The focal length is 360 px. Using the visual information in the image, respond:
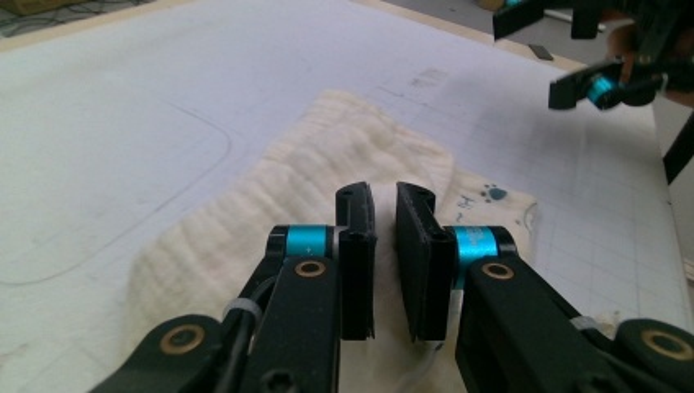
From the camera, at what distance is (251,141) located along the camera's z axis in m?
0.248

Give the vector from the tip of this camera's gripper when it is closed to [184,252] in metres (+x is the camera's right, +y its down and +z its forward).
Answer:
(-0.084, 0.018, 0.048)

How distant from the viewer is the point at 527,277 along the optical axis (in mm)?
67

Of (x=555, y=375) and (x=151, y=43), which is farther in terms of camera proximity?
(x=151, y=43)

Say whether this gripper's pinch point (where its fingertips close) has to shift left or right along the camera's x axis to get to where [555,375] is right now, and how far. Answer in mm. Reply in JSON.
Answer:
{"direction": "right", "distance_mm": 18}

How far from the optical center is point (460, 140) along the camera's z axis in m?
0.281

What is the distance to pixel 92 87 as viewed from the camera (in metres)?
0.271

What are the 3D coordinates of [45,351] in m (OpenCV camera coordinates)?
(-0.120, 0.061, 0.140)

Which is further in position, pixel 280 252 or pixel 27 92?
pixel 27 92

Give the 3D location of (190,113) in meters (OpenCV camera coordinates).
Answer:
(-0.116, -0.061, 0.262)

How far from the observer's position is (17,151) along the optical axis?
0.214 m

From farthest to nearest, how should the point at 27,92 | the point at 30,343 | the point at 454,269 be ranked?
the point at 27,92 > the point at 30,343 > the point at 454,269

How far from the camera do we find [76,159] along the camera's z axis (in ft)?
0.705

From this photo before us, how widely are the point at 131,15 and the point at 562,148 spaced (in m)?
0.441

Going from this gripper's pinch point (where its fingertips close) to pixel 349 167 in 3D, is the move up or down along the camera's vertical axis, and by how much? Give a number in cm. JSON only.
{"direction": "up", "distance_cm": 2.4}

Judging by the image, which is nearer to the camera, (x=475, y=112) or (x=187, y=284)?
(x=187, y=284)

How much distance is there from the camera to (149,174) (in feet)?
0.701

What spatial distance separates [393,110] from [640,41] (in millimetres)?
166

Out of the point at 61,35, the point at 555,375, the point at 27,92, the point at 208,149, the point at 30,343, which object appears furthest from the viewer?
the point at 61,35

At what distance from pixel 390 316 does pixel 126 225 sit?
0.156 meters

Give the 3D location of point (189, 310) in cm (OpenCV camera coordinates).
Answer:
(-5.9, 4.3, 13.3)

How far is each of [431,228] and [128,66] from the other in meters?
0.321

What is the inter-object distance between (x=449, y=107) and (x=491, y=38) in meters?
0.223

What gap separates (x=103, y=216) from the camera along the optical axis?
0.188 metres

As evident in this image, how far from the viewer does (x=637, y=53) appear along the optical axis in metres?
0.216

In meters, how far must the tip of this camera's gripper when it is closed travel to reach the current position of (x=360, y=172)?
0.098

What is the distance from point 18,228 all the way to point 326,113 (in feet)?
0.605
